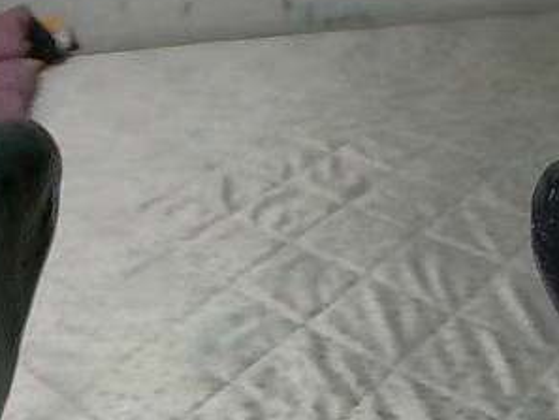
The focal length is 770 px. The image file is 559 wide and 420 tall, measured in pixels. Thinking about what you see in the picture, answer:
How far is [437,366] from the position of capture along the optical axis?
657 millimetres

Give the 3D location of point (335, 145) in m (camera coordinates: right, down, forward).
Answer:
(0.072, -0.084, 0.987)

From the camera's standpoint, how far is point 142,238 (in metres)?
0.84

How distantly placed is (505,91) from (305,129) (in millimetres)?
300

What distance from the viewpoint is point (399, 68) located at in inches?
46.57

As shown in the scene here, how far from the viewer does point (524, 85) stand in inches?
43.54

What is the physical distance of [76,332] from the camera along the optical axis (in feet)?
2.37

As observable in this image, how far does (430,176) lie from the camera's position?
911mm

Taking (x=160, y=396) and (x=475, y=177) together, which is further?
(x=475, y=177)

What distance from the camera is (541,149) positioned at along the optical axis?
94.5 cm

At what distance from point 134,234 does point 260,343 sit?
23.0 centimetres

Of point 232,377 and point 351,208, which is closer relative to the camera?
point 232,377

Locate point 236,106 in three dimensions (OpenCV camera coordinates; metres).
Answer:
(-0.064, -0.152, 1.105)

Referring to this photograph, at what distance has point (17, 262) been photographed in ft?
0.29

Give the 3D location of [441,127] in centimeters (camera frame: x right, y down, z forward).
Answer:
(21.2, -11.1, 100.9)

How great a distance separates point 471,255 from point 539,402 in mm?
190

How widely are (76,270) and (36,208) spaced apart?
73.3 centimetres

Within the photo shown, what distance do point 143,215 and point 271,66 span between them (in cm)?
44.0

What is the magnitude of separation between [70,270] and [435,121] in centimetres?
51.6

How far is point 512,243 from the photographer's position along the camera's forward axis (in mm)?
792

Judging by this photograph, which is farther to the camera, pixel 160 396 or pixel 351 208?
pixel 351 208
